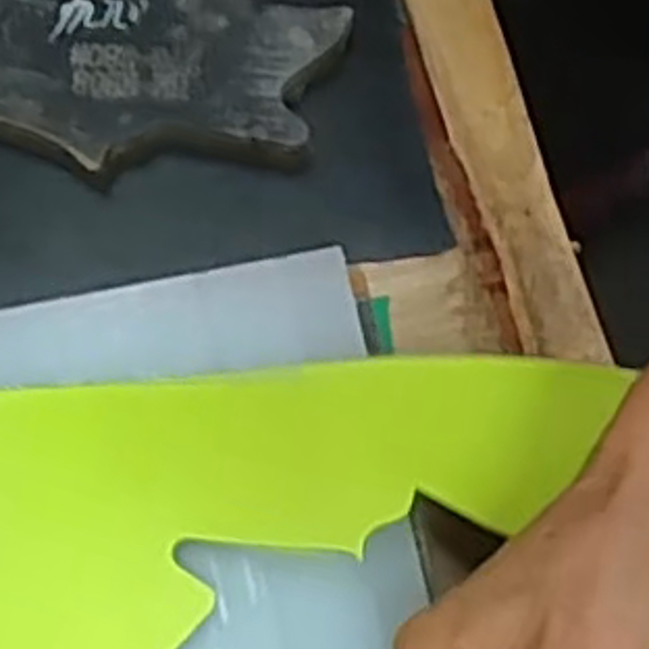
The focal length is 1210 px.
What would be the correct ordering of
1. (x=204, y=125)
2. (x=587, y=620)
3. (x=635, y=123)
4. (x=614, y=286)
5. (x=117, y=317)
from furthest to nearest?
(x=614, y=286) > (x=635, y=123) > (x=204, y=125) > (x=117, y=317) > (x=587, y=620)

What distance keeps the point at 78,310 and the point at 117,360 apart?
24mm

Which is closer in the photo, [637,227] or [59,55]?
[59,55]

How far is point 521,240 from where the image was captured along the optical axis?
512mm

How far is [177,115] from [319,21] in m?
0.075

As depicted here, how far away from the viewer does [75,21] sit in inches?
20.32

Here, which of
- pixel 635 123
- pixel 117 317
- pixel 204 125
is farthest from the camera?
pixel 635 123

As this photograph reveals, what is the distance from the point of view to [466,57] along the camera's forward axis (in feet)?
1.749

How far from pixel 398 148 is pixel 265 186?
63 millimetres

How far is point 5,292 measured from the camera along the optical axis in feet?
1.664

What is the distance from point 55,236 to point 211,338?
101mm

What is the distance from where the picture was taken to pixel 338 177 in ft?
1.721

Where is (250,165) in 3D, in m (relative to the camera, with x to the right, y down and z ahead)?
(-0.032, -0.069, 0.523)

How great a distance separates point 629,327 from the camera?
1.295 m

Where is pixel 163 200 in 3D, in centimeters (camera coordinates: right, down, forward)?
(-6.9, -5.3, 51.8)

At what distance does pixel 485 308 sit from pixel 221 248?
114mm

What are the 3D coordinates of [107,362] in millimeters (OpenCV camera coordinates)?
(-81, 14, 450)

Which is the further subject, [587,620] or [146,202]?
[146,202]

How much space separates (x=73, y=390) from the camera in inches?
17.16

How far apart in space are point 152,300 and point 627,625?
212mm

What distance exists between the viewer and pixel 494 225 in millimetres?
518

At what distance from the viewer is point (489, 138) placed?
52.6cm

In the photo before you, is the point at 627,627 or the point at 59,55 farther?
the point at 59,55
